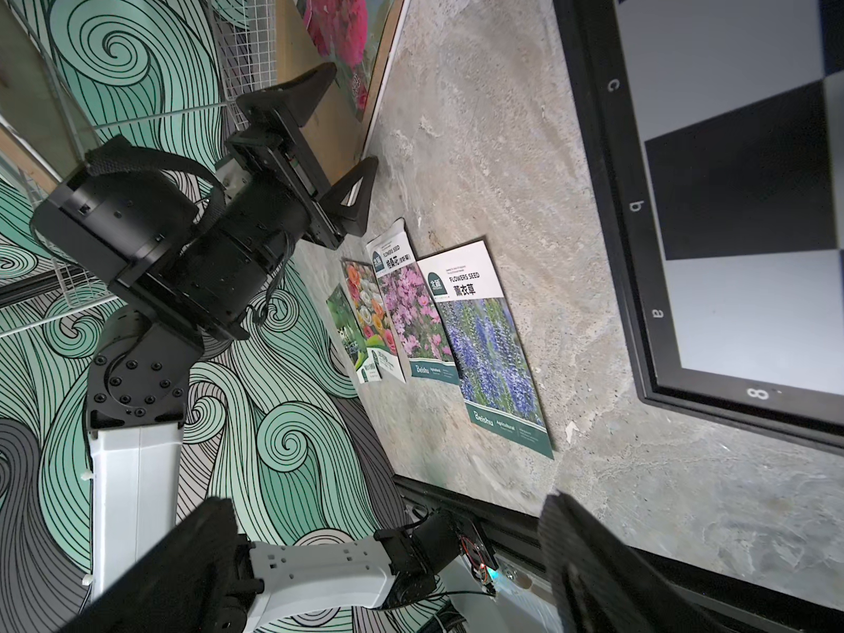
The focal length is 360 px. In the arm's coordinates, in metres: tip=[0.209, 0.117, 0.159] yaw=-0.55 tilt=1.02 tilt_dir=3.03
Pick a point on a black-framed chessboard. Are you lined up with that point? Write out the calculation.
Black-framed chessboard: pixel (728, 93)
Going straight down, the gripper lands at: (637, 312)
Gap right in the image ≈ -0.014 m (as if seen from straight overhead; perspective puts the point's pixel right of the landing spot)
Gap up in the image ≈ 0.069 m
Image right, in the arm's axes = (cos(yaw), sin(yaw)) = (cos(-0.55), sin(-0.55)) = (0.853, -0.523)
Image up, in the arm's axes = (-sin(yaw), cos(yaw)) = (0.523, 0.853)
Move = gap right × image right + gap up × image up = -0.014 × (0.853, -0.523) + 0.069 × (0.523, 0.853) = (0.024, 0.066) m
Goal = tip + move = (0.209, 0.117) + (0.024, 0.066) = (0.233, 0.183) m
Length of the move = √(0.024² + 0.066²) = 0.070 m
Lined up (within 0.02 m)? 0.070 ≥ 0.02, so no
